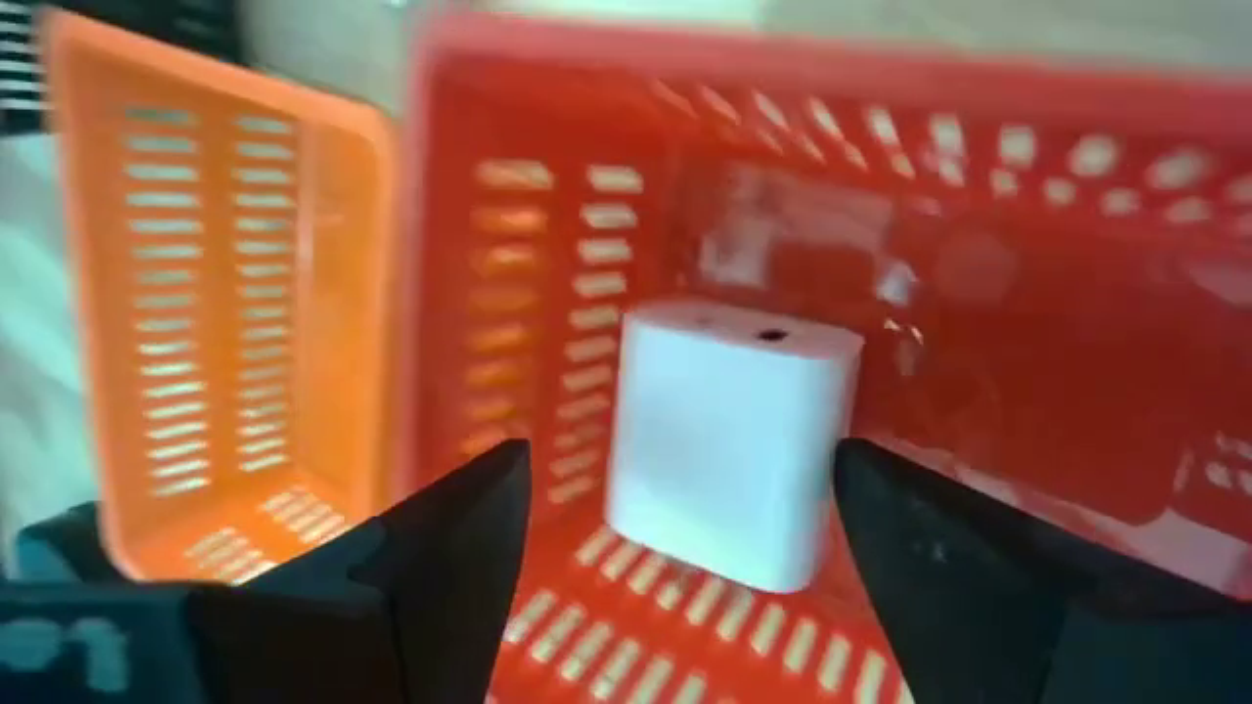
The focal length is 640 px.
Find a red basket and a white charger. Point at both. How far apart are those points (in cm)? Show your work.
Red basket: at (1018, 257), depth ≈ 10.7 cm
White charger: at (734, 440), depth ≈ 10.2 cm
Gap across the image ≈ 5.8 cm
Depth gap = 10.7 − 10.2 = 0.5 cm
Total distance = √(gap across the image² + depth gap²) = √(5.8² + 0.5²) = 5.8 cm
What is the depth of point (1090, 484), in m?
0.108
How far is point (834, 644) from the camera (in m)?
0.129
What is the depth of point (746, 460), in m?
0.102
